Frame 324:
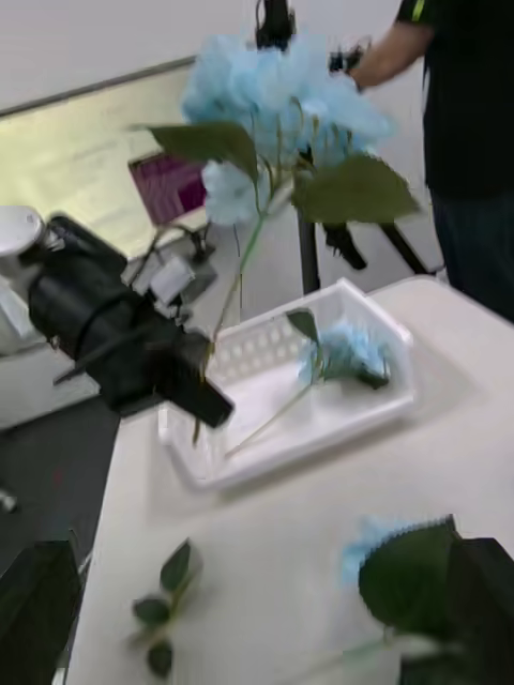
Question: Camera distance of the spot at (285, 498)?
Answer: 55.9 centimetres

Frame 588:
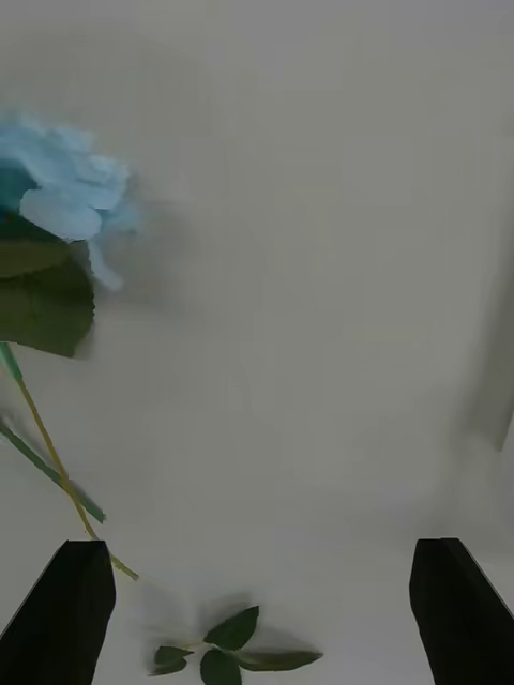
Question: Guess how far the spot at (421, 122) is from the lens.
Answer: 24.7 centimetres

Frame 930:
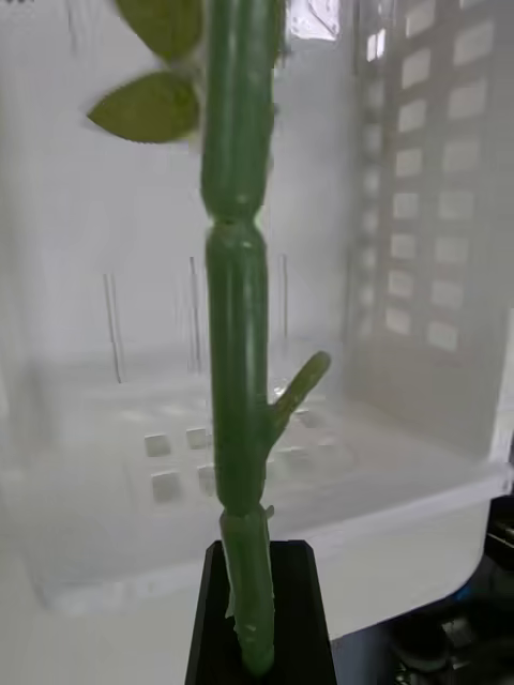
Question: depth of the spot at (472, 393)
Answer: 23.4 centimetres

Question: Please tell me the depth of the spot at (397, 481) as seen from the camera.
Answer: 22.6 centimetres

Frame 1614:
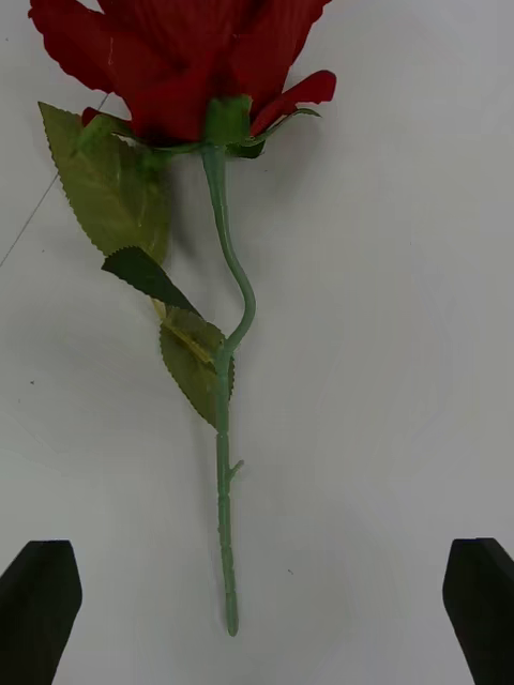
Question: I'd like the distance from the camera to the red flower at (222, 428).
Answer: 19.1 centimetres

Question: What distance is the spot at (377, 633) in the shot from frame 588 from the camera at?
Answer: 35.6 centimetres

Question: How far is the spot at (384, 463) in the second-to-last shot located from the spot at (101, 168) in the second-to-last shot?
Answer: 22.6 centimetres

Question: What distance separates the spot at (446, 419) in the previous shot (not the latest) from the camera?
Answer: 25.0 centimetres

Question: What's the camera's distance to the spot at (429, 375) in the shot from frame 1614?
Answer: 19.5 centimetres

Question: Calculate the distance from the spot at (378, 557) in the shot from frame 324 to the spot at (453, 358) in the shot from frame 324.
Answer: 44.0 centimetres

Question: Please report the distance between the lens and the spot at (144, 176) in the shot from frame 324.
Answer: 159.5 centimetres

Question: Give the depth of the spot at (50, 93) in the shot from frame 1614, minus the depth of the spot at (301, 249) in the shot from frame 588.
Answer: -9.3 centimetres

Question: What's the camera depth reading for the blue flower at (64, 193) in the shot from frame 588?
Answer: 20.7 centimetres

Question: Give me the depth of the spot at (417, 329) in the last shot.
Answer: 19.0 centimetres

